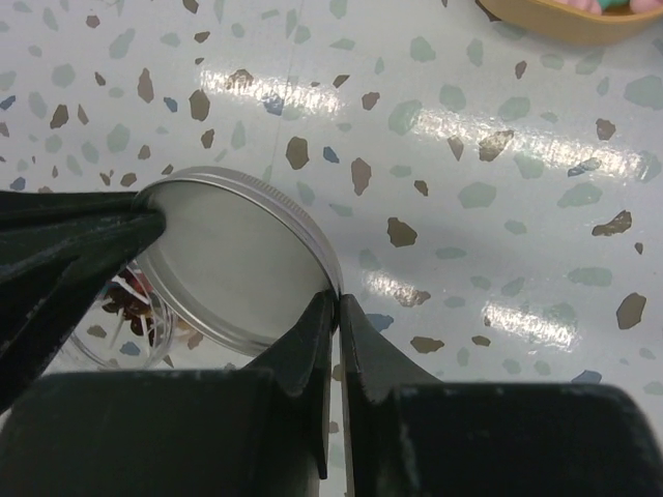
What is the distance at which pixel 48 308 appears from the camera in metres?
0.127

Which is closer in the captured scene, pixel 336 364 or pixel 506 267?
pixel 336 364

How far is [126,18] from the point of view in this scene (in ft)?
0.835

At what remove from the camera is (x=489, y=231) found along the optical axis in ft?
0.736

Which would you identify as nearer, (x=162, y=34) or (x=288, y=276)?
(x=288, y=276)

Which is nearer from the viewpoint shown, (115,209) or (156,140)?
(115,209)

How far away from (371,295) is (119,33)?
0.758ft

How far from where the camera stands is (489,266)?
0.748 ft

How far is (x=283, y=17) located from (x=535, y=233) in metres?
0.186

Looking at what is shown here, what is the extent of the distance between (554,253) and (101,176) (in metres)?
0.294

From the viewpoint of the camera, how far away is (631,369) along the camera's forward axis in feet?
0.719

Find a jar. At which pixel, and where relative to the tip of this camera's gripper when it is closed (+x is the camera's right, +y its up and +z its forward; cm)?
(105, 347), offset (-17.7, -5.3, 15.9)

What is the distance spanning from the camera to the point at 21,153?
29.4 centimetres

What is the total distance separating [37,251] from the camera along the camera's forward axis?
0.354 ft

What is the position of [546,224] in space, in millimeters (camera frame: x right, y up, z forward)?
(110, 16, 217)

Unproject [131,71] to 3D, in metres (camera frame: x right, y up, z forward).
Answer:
(-0.135, 0.118, 0.261)

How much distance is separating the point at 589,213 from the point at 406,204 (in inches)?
3.75

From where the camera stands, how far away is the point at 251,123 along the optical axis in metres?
0.247
